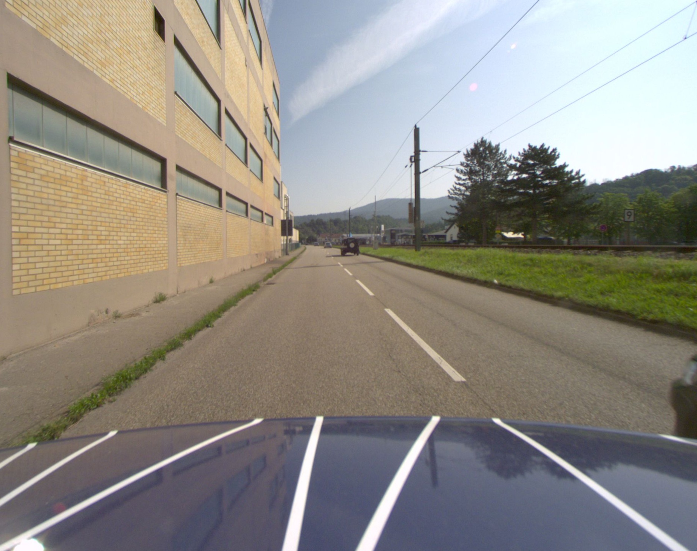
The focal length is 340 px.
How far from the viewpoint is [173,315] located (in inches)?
302

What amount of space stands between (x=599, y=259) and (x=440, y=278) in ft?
18.0

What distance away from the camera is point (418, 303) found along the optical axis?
29.8 feet

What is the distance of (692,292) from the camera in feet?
21.8

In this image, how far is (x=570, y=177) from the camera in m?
39.1

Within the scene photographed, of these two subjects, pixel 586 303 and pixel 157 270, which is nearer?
pixel 586 303

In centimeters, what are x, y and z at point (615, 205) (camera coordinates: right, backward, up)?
(4640, -6361, 1249)

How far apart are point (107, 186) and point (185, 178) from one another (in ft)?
14.4

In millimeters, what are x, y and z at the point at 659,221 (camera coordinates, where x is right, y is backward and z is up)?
(54648, -65394, 10036)

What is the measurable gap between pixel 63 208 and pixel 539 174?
4440cm

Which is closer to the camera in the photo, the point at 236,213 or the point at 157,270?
the point at 157,270

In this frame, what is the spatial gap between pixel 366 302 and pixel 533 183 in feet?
120

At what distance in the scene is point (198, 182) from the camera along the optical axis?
37.2ft

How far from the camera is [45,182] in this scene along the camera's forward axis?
15.5 feet

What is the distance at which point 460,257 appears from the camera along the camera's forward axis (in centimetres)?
1713

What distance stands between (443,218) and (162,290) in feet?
172

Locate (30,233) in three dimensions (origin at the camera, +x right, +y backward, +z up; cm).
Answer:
(-454, -449, 59)

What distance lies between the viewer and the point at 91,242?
5775mm

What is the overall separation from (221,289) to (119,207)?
5.50 m

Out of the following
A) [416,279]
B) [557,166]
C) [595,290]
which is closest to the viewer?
[595,290]

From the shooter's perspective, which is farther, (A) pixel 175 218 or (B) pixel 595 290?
(A) pixel 175 218

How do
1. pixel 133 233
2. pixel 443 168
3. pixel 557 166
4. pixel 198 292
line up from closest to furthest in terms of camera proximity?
pixel 133 233, pixel 198 292, pixel 443 168, pixel 557 166

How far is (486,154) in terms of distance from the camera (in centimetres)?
5005
